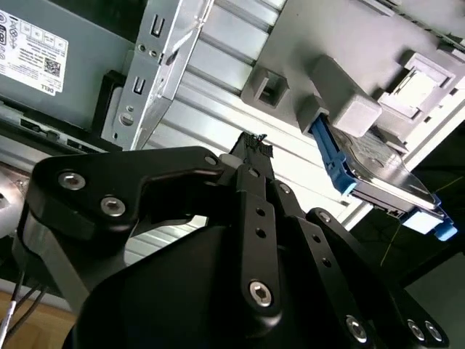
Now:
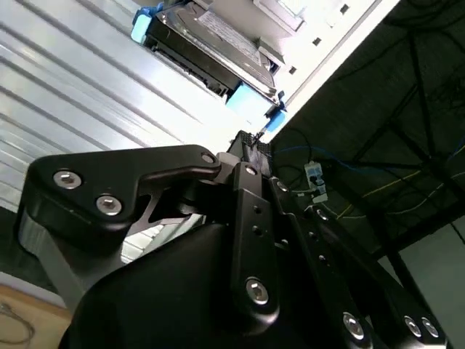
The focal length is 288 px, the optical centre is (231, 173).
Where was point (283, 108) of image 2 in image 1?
[448, 218]
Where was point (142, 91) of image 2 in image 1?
hidden
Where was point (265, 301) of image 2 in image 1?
on the gripper
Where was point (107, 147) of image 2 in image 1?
hidden
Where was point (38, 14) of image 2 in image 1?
[184, 133]
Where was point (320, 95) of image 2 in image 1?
hidden
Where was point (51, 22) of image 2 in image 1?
[195, 137]
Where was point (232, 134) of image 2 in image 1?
[345, 199]
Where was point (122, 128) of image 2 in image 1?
hidden
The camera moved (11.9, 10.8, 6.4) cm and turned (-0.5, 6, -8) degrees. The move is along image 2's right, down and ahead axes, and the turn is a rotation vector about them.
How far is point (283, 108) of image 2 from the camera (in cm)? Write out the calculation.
In image 1: (448, 218)
Lens distortion: small
With the camera's turn undone = (448, 218) rotated by (0.5, -6, 8) degrees = (396, 238)
Shift in y = 238 − 108 = 130 px
Pixels from centre = 238 − 173 = 65 px
Depth = (focal length × move down − pixels from centre × move ahead) ÷ shift = (288 × 10.8 − 65 × 6.4) ÷ 130 = (3110.4 − 416) ÷ 130 = 2694.4 ÷ 130 = 20.7 cm
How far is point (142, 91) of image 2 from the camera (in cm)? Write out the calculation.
In image 1: hidden, so can't triangulate
Estimated depth ≈ 35.9 cm
